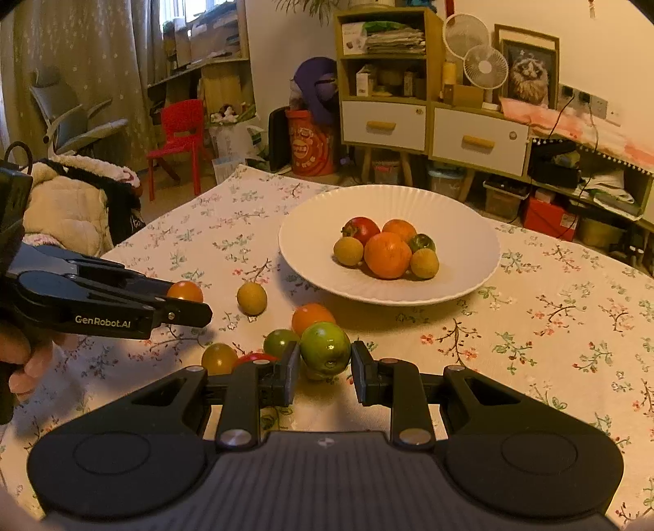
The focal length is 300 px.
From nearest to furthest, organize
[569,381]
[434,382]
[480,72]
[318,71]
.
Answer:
[434,382]
[569,381]
[480,72]
[318,71]

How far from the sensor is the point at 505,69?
789 mm

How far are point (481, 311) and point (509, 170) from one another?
0.96 metres

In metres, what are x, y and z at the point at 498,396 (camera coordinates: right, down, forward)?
(0.047, 0.032, 0.068)

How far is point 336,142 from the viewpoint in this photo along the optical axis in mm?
1409

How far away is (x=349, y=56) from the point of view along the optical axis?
99.7cm

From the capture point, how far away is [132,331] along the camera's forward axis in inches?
5.56

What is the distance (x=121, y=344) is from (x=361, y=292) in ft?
0.75

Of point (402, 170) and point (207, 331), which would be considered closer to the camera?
point (207, 331)

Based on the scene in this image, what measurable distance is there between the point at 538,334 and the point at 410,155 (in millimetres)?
1117

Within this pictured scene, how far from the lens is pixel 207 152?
156.5cm

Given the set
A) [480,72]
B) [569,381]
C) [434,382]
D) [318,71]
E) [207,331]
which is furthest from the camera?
[318,71]

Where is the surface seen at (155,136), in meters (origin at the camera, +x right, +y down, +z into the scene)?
(-1.322, -1.107, 1.918)

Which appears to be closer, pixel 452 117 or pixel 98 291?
pixel 98 291

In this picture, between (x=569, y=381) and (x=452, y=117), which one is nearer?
(x=569, y=381)

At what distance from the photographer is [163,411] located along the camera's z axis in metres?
0.06

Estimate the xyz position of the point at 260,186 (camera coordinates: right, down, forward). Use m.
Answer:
(-0.110, -0.158, 0.502)

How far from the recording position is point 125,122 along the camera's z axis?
1.49m

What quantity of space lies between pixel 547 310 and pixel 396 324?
0.15 metres

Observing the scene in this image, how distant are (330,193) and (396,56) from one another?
950 millimetres

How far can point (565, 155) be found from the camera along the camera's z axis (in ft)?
2.42

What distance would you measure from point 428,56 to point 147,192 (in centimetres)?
167.5

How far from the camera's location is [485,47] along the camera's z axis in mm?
791
